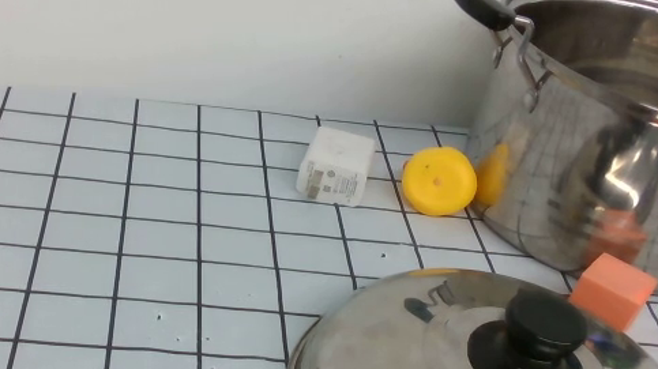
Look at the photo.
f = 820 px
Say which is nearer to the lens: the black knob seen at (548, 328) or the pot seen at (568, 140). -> the black knob
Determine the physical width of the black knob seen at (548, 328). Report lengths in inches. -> 1.4 in
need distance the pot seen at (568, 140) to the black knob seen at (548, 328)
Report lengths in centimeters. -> 17.3 cm
